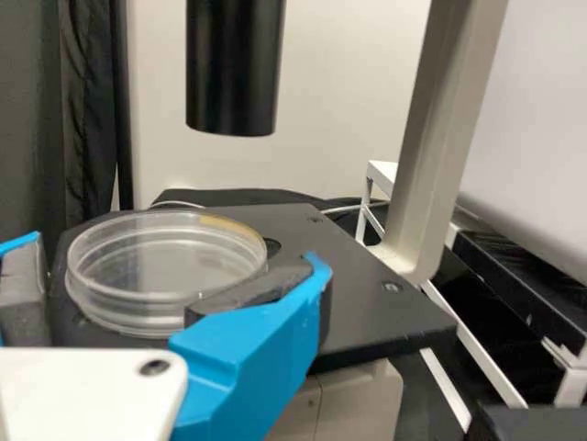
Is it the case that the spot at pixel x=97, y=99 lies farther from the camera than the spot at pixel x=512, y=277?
Yes.
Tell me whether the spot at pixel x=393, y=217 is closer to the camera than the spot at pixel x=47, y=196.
Yes.
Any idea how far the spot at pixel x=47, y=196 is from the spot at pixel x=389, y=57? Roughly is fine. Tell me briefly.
29 inches or so.
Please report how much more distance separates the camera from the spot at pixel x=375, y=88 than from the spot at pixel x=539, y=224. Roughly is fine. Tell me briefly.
by 24 inches
